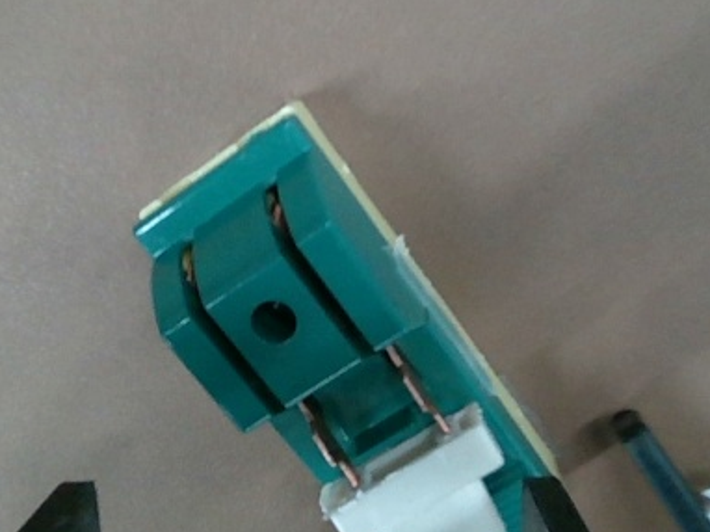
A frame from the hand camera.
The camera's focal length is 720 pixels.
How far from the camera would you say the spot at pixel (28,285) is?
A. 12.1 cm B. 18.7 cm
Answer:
B.
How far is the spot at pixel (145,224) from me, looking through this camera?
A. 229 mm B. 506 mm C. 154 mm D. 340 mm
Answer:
C.
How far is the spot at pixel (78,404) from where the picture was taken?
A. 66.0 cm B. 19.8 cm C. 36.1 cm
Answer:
B.
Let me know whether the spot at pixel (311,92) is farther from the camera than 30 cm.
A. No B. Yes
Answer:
A.
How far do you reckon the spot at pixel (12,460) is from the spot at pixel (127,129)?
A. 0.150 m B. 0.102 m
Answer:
B.
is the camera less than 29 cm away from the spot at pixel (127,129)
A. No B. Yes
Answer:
B.
